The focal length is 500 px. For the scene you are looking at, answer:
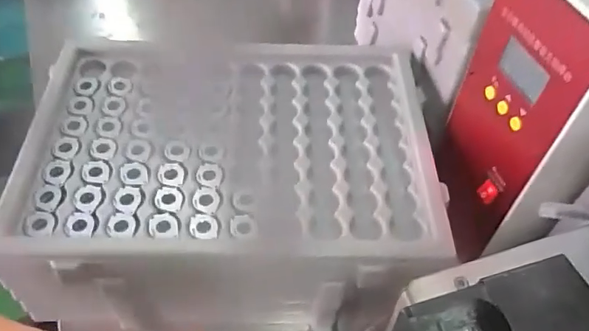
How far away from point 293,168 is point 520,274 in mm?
239

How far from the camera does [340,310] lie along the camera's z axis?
1.555ft

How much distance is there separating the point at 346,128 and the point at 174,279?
0.239m

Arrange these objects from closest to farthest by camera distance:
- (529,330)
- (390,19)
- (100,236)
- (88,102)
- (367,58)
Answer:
(529,330) < (100,236) < (88,102) < (367,58) < (390,19)

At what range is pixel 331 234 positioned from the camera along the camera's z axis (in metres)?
0.437

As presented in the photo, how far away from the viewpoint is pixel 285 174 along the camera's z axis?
0.484 meters

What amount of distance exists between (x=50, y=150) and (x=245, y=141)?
0.189 metres

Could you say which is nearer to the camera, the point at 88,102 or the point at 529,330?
the point at 529,330

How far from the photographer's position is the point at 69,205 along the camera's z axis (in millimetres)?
447

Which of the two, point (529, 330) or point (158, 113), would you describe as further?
point (158, 113)

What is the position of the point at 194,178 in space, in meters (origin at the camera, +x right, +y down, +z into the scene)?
(-0.094, 0.012, 0.471)

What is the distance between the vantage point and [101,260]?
40.9cm

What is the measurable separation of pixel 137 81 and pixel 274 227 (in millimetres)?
244

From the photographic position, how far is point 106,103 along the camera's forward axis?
531mm

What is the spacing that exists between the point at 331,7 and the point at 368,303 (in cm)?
73.3

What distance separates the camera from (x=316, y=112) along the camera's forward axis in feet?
1.787

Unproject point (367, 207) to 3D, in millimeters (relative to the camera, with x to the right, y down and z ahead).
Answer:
(67, 39, 463)

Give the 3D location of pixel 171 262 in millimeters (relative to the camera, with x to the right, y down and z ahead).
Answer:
(-104, 82, 418)

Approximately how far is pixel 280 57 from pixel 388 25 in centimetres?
22.2

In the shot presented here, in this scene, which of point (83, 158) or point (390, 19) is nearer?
point (83, 158)

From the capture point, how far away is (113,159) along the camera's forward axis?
1.578ft

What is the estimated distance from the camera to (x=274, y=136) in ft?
1.695

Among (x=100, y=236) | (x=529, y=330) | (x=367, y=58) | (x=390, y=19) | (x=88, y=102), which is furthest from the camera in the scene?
(x=390, y=19)
